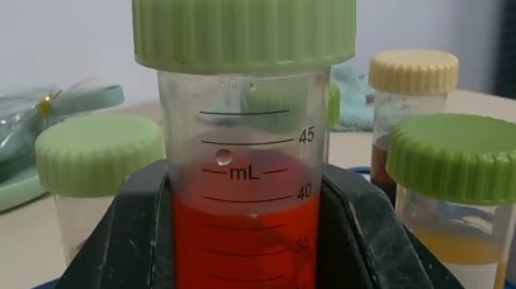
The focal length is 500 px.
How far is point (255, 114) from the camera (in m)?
0.073
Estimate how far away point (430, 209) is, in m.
0.127
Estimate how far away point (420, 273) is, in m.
0.063
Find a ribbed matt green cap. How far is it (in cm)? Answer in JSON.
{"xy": [273, 22], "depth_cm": 6.5}
